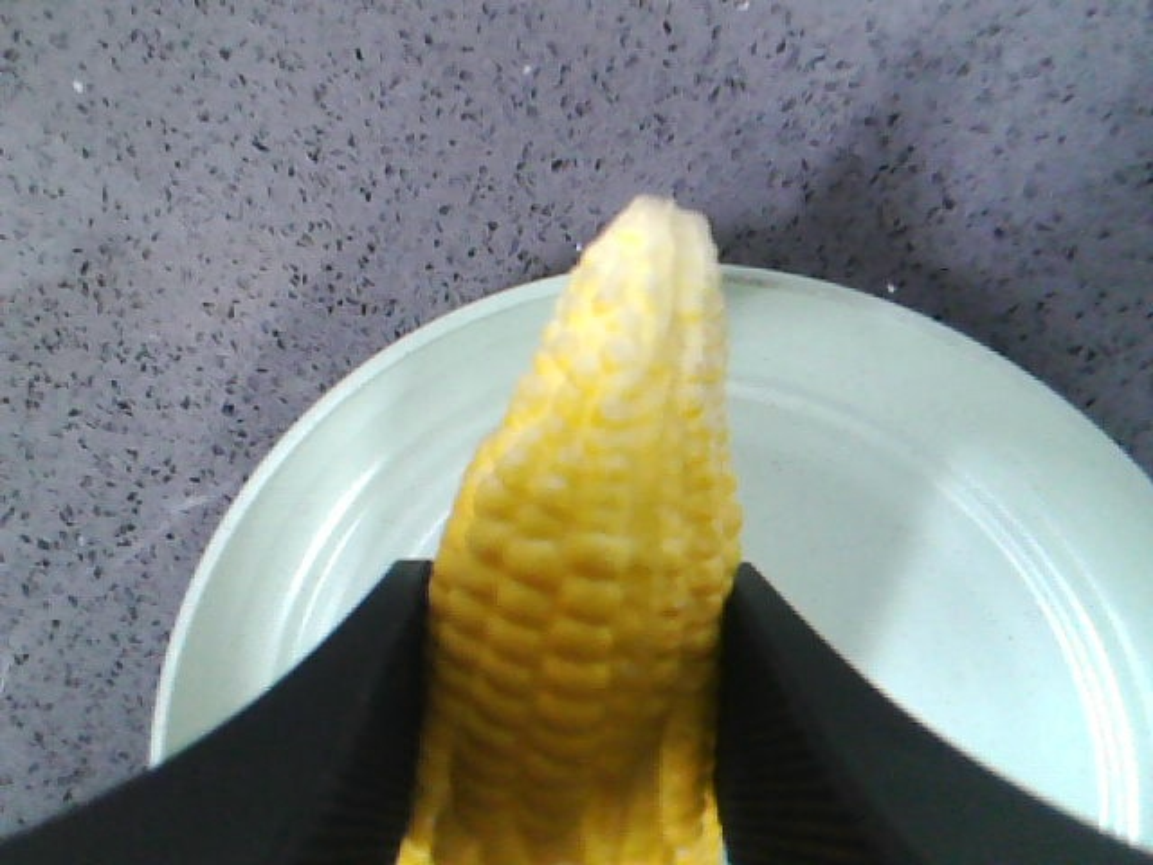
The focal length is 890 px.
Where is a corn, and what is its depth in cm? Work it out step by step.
Location: (590, 554)
Edge pixels: (448, 525), (737, 544)
Size in the image = √((737 − 448)² + (544 − 525)²) = 290 px
Actual size ≈ 3.5 cm
Depth = focal length × actual size ÷ size in the image = 890 × 3.5 ÷ 290 = 10.7 cm
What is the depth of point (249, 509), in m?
0.170
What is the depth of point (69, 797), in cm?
20.3
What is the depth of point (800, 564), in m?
0.169
